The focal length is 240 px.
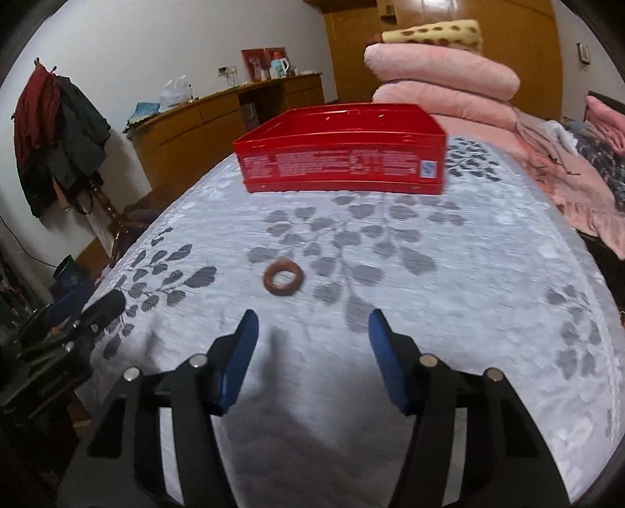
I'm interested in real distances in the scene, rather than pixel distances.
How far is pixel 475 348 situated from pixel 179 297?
0.220 m

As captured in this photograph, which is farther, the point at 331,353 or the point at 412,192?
the point at 412,192

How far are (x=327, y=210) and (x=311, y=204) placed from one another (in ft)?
0.074

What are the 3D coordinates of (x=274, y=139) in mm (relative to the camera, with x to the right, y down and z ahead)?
(-44, -128, 239)

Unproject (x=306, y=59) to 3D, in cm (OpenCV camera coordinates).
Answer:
(-11.0, -282.9, 259.5)

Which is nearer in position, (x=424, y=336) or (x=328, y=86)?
(x=424, y=336)

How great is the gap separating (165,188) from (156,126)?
0.489 meters

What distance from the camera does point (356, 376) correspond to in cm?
11.6

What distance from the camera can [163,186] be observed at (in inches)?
57.05

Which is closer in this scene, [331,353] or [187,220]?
[331,353]

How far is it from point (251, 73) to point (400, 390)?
289.3cm

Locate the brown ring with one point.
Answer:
[282, 278]

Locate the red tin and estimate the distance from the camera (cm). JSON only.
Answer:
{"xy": [340, 164], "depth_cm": 24.3}

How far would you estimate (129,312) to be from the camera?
0.170 metres

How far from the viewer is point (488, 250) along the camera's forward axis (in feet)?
0.534

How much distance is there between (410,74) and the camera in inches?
27.21

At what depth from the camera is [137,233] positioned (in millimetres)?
1249

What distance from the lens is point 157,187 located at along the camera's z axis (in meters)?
1.518

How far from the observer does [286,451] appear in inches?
3.47
